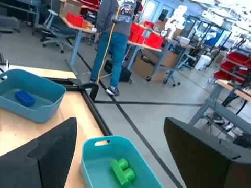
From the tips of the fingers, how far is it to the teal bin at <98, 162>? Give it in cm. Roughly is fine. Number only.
38
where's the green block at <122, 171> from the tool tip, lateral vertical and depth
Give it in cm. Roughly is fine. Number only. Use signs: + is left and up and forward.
[-3, -27, +23]
